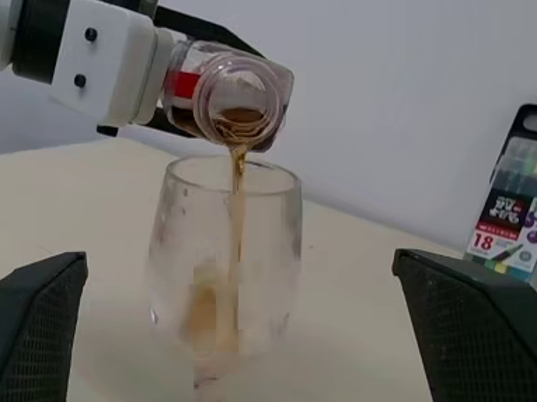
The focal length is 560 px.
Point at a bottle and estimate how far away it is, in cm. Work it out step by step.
Pixel: (226, 94)
Opposite edges: (166, 76), (283, 115)
Size in the image = sqrt((283 - 166)^2 + (115 - 76)^2) = 123 px
Physical size: about 5.3 cm
Distance = focal length * physical size / size in the image = 560 * 5.3 / 123 = 24.1 cm
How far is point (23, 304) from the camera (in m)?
0.074
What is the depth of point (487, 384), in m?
0.073
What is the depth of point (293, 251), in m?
0.223
